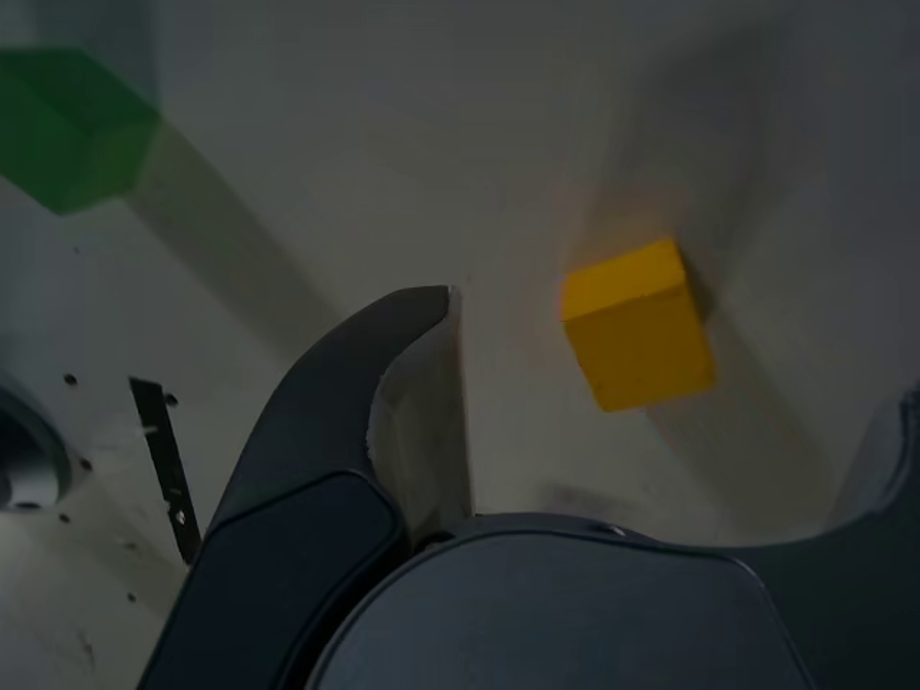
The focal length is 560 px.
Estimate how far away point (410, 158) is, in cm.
20.7
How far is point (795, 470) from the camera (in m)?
0.235
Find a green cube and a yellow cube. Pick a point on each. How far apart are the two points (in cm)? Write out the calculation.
Green cube: at (72, 128), depth ≈ 19.3 cm
Yellow cube: at (636, 324), depth ≈ 17.7 cm
Difference across the image ≈ 20.2 cm
Depth difference = 19.3 - 17.7 = 1.6 cm
Distance = √(difference across the image² + depth difference²) = √(20.2² + 1.6²) = 20.3 cm
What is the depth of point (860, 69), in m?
0.163
